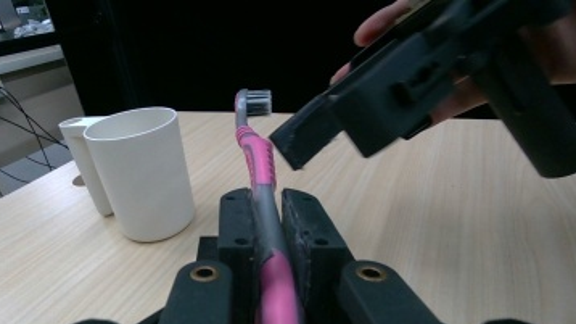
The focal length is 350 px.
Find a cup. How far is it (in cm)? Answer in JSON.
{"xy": [134, 144], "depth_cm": 25.2}
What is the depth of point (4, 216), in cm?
38.6
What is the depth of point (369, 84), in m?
0.11
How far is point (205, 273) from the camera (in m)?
0.07
